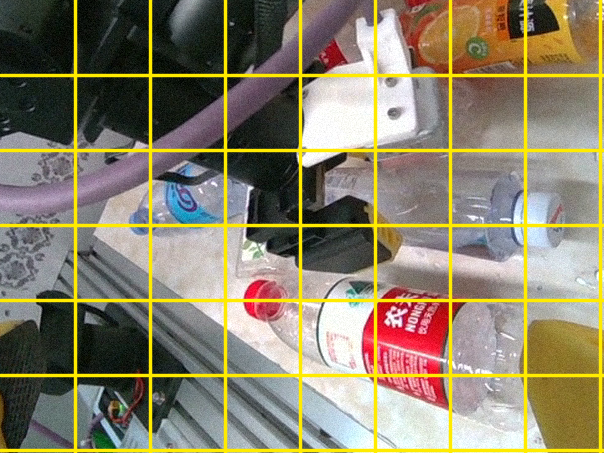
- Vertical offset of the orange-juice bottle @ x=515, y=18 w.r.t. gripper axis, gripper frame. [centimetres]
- 2.0 cm up
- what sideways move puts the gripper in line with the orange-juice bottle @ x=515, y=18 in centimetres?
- 14.8 cm to the right
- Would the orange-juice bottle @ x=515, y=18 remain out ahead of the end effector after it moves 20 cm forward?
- yes
